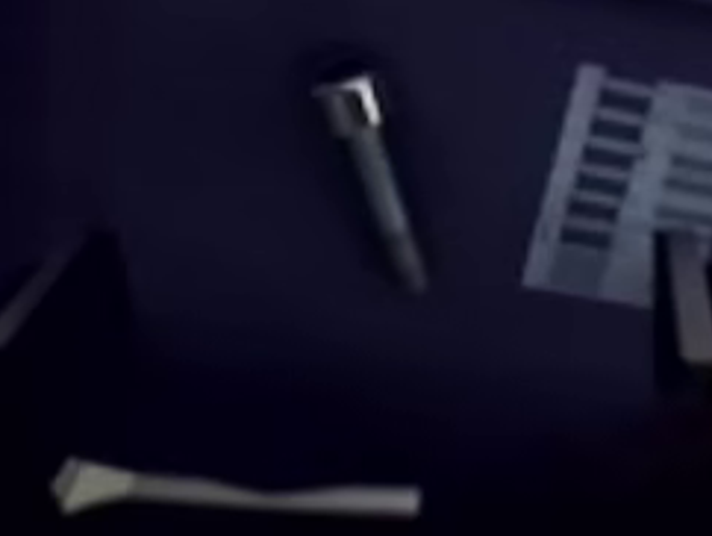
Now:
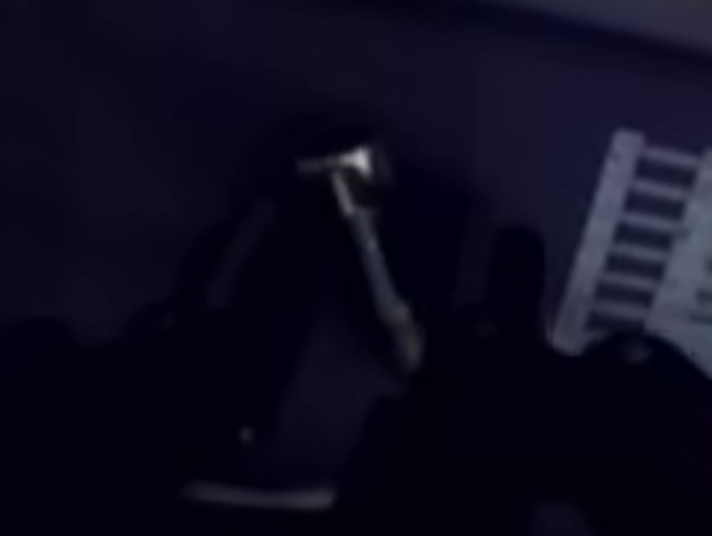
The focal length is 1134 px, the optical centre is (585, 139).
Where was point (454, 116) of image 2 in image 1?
[445, 52]
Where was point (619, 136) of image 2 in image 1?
[582, 69]
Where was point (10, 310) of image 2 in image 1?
[59, 232]
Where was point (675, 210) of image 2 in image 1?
[634, 134]
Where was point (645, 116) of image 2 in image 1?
[604, 50]
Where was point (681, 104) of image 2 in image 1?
[636, 40]
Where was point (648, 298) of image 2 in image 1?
[614, 214]
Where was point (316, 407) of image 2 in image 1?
[327, 316]
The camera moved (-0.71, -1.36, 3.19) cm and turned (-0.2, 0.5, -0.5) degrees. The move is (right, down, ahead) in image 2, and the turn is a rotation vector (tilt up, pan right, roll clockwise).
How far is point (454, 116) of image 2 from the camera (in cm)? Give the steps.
Same point in image 1: (445, 52)
Lens distortion: small
Without the rotation = (445, 52) rotated by (0.2, -0.5, 0.5) degrees = (436, 47)
Parallax in y = 47 − 116 = -69 px
Pixels from centre = 47 − 139 = -92 px
Depth = (focal length × move down − pixels from centre × move ahead) / parallax = (1134 × (-1.36) − (-92) × 3.19) / (-69) = (-1542.24 − (-293.48)) / (-69) = -1248.76 / (-69) = 18.1 cm
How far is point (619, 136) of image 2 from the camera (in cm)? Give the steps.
Same point in image 1: (582, 69)
Lens distortion: small
Without the rotation = (582, 69) rotated by (0.2, -0.5, 0.5) degrees = (573, 65)
Parallax in y = 65 − 136 = -71 px
Pixels from centre = 65 − 139 = -74 px
Depth = (focal length × move down − pixels from centre × move ahead) / parallax = (1134 × (-1.36) − (-74) × 3.19) / (-71) = (-1542.24 − (-236.06)) / (-71) = -1306.18 / (-71) = 18.4 cm
